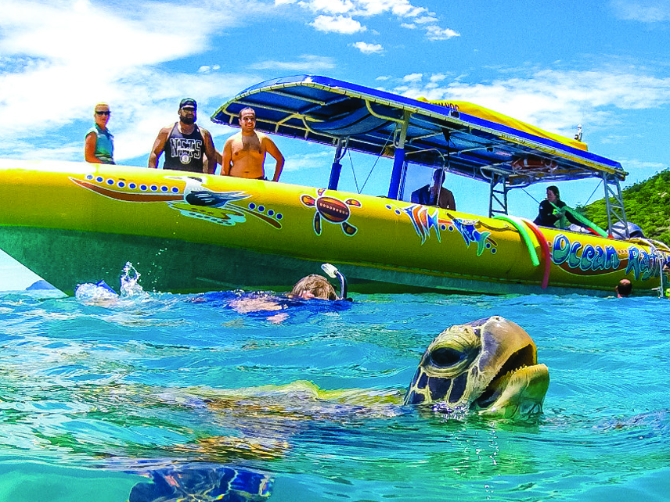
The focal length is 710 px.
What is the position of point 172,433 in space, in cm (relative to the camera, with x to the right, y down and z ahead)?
(-60, 67, 267)

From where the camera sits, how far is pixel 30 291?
10.7 metres

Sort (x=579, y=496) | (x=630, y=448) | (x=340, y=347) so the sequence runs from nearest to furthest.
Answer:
(x=579, y=496)
(x=630, y=448)
(x=340, y=347)

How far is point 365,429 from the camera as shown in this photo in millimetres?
2701

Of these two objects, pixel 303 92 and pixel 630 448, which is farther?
pixel 303 92

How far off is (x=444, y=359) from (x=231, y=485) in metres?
1.18

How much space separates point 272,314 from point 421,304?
2559mm

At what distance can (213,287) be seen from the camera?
885 cm

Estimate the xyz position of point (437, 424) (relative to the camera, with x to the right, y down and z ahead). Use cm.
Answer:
(39, 66, 272)

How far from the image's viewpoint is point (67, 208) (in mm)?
8073

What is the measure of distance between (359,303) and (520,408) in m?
5.07

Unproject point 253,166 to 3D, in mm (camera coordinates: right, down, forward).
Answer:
(-1069, -1118, 9272)

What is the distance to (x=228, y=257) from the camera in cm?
878

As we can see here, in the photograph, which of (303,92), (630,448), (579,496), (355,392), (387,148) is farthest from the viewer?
(387,148)

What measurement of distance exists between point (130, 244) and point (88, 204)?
0.66m

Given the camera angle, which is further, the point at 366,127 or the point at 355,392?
the point at 366,127

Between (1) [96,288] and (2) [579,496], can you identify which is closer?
(2) [579,496]

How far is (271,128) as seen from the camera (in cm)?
1153

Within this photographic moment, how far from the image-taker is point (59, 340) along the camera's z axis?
5.32 m

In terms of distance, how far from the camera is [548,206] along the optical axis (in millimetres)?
12422

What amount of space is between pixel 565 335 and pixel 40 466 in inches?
191

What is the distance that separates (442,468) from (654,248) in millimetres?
12381

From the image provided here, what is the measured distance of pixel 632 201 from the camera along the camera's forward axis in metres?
54.6
